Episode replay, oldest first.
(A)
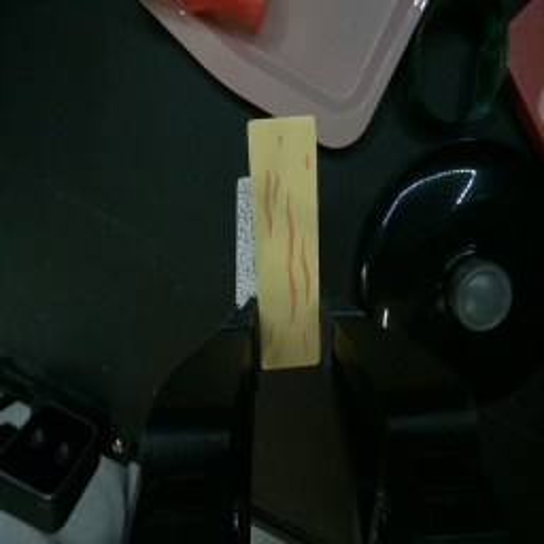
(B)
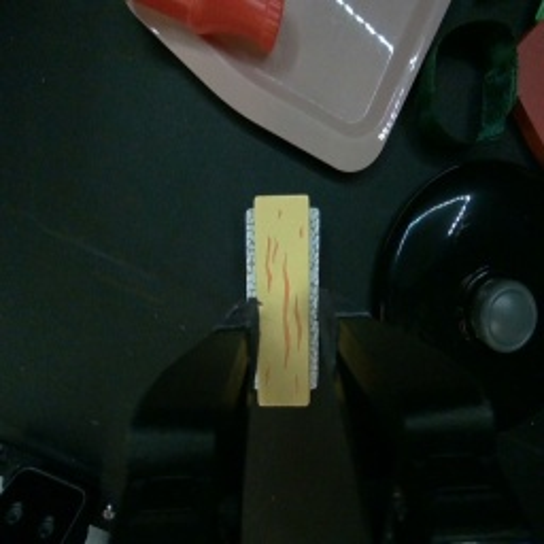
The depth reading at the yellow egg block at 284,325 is 15cm.
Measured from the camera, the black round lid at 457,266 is 18cm away.
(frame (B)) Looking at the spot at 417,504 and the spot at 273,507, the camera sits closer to the spot at 417,504.
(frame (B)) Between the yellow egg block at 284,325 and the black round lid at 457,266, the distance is 10cm.
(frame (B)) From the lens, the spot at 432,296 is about 18cm away.
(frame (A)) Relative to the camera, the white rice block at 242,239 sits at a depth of 19cm.
